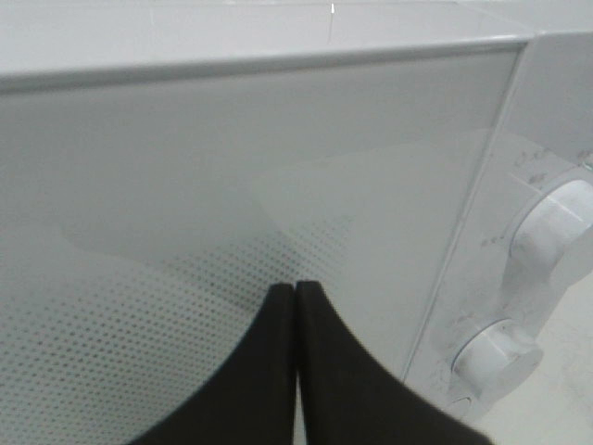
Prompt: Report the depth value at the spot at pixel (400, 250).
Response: 148 millimeters

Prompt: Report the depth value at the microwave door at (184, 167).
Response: 98 millimeters

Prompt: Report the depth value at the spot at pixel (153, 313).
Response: 113 millimeters

